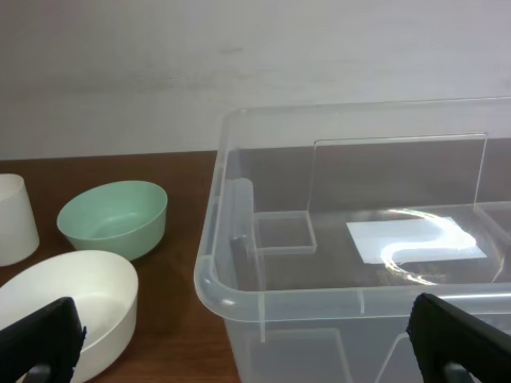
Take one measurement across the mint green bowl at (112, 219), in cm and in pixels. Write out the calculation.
Actual size ≈ 11.6 cm
Edges: (60, 213), (164, 223)
Apparent size = √((164 − 60)² + (223 − 213)²) = 104 px
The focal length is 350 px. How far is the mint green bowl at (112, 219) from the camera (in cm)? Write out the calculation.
Depth = focal length × actual size ÷ apparent size = 350 × 11.6 ÷ 104 = 39.0 cm
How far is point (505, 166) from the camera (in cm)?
40.0
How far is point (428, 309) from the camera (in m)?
0.09
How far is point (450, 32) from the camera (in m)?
0.53
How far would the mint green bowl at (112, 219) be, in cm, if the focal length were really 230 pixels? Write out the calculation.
Depth = focal length × actual size ÷ apparent size = 230 × 11.6 ÷ 104 = 25.7 cm
